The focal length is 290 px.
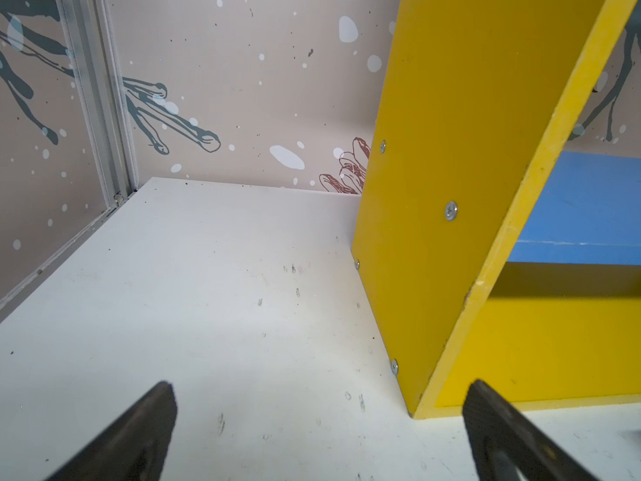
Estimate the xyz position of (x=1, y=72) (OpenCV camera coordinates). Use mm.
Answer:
(-324, -160, 287)

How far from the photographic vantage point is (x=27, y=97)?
31.9cm

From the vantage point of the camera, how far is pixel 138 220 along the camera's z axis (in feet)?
1.24

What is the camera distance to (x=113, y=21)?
390 millimetres

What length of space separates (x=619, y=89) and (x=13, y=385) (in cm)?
86.6

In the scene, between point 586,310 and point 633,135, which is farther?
point 633,135

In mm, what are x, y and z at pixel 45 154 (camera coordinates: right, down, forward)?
(-334, -98, 349)

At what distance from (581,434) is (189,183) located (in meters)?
0.53

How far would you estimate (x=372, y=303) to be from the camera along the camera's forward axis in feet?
0.99

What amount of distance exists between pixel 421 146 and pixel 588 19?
0.363ft

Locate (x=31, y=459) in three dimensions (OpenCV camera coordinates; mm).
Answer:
(-164, 116, 170)

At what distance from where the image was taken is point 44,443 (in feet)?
0.58

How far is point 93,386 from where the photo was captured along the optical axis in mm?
207

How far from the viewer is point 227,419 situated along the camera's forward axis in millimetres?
201

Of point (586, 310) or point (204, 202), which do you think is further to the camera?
point (204, 202)

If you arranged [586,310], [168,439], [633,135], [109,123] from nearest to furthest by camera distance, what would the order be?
1. [168,439]
2. [586,310]
3. [109,123]
4. [633,135]

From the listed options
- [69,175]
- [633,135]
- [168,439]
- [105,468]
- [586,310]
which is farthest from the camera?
[633,135]

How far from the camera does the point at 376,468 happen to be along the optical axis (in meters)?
0.19

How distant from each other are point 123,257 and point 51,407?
6.08 inches

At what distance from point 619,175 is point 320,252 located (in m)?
0.31

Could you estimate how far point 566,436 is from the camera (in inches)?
8.71

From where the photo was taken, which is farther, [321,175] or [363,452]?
[321,175]

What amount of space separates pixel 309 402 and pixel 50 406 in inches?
6.63
